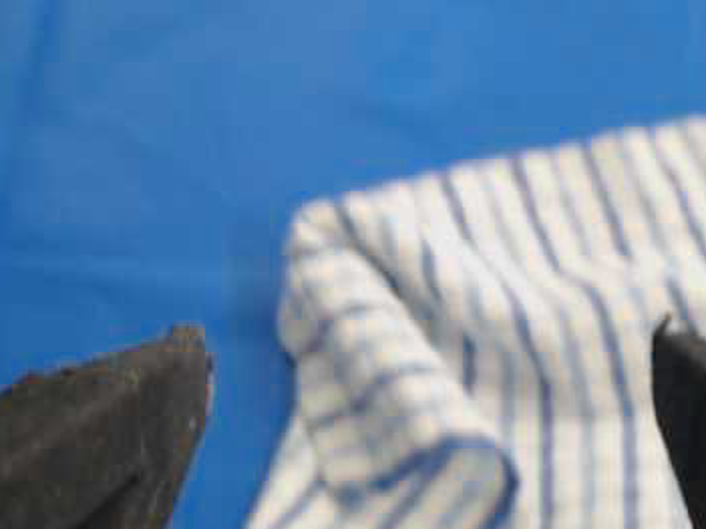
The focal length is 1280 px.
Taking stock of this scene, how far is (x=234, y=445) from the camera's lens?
0.45 metres

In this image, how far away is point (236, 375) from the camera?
1.515 ft

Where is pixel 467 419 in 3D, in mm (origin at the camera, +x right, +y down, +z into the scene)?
(38, 52, 425)

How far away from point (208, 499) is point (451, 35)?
0.757ft

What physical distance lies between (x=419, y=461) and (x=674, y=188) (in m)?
0.16

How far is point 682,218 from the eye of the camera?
0.49 m

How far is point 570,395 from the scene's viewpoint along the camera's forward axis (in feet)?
1.45

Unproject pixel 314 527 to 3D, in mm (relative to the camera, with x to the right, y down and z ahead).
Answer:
(-13, 86, 418)

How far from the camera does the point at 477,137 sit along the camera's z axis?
0.52 metres

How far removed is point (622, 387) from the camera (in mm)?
444

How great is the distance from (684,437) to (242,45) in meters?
0.43

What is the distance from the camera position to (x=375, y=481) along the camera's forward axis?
1.379ft

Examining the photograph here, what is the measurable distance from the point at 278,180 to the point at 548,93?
0.387 ft

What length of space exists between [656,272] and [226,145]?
0.586 feet

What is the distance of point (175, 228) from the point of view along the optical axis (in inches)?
19.68

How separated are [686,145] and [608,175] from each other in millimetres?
37

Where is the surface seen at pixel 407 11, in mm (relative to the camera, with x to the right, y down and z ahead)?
(24, -110, 559)

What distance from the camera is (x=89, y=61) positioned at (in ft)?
1.80
